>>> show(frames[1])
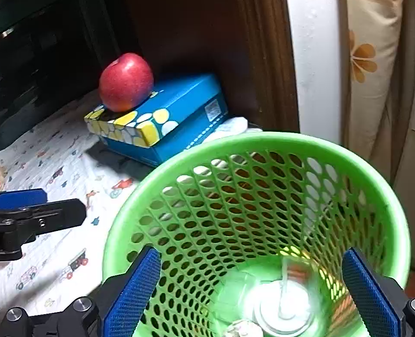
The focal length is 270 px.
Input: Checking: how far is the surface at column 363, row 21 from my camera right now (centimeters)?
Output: 42.5
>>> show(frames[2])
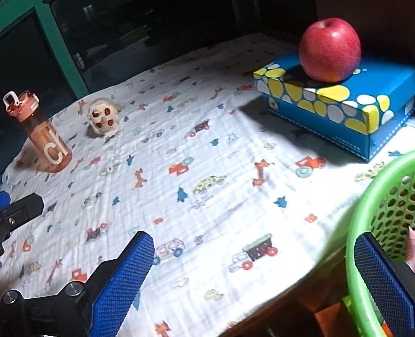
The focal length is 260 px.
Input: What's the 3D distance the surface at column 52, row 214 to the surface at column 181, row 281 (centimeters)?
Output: 35.8
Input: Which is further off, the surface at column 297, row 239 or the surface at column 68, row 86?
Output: surface at column 68, row 86
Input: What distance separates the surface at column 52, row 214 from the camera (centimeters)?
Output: 47.0
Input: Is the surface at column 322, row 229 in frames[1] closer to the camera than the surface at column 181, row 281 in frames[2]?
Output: No.
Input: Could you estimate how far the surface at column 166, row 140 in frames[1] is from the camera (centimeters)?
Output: 36.4
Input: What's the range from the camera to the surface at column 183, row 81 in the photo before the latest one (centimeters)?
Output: 40.5
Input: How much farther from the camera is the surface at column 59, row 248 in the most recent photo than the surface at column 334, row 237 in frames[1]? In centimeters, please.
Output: 9.4
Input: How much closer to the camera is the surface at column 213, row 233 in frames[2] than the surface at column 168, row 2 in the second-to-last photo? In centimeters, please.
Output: 7.1
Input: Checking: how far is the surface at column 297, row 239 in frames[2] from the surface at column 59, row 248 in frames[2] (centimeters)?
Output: 39.2
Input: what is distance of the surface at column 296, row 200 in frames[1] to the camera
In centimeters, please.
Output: 33.0
